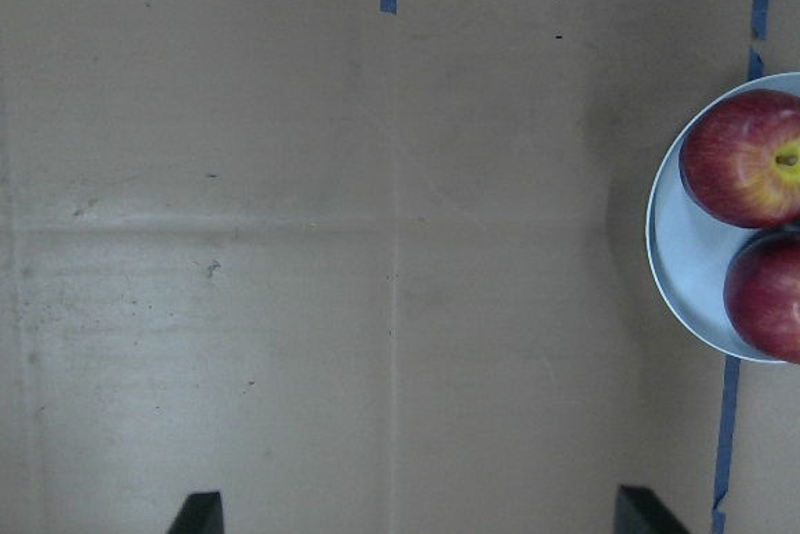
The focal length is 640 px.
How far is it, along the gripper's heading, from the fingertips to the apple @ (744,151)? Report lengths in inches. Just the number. 7.8
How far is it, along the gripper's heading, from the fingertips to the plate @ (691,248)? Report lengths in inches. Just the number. 10.3
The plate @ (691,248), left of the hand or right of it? right
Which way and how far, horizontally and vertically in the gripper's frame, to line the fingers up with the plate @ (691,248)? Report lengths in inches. right 7.7 and up 1.9
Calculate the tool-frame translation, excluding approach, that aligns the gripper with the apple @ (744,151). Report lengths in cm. right 18.9 and up 10.4
